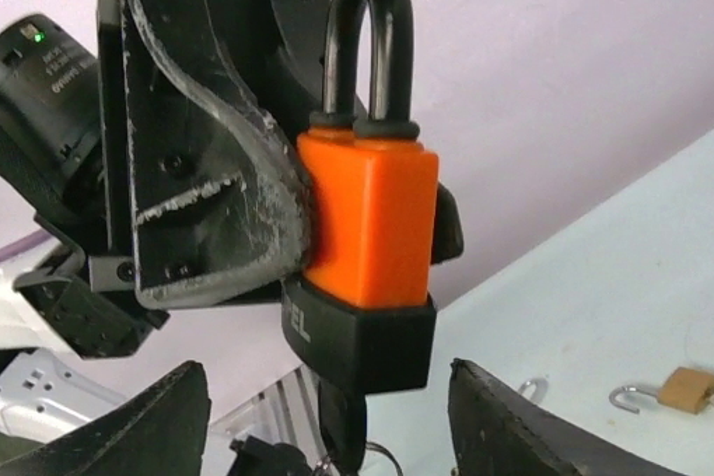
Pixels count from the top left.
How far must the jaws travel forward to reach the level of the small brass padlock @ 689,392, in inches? Looking down the gripper's axis, the fingertips are behind the small brass padlock @ 689,392 by 6.2in.
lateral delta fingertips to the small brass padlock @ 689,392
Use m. The lateral offset of the small brass padlock @ 689,392 from the gripper fingertips is 0.276m right.
